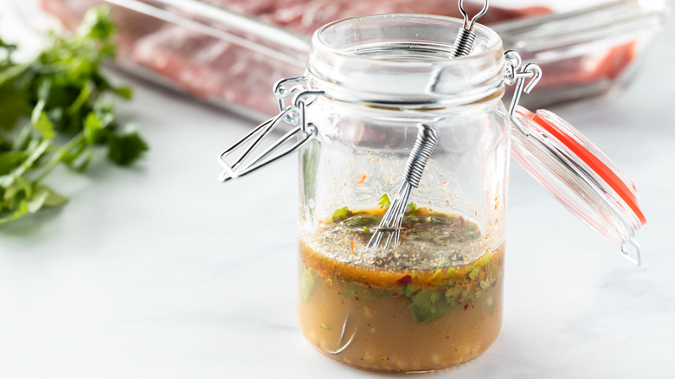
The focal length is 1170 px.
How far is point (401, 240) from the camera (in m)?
0.387
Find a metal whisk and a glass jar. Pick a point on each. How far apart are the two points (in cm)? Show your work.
Metal whisk: at (406, 186), depth ≈ 38.1 cm
Glass jar: at (419, 177), depth ≈ 37.9 cm
Gap across the image ≈ 0.5 cm
Depth gap = 38.1 − 37.9 = 0.2 cm
Distance = √(gap across the image² + depth gap²) = √(0.5² + 0.2²) = 0.5 cm
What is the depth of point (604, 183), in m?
0.380
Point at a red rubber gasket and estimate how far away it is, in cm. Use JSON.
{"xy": [588, 161], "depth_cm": 38.0}
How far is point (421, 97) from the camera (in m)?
0.360
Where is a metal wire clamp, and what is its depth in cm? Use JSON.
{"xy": [267, 127], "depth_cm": 39.4}
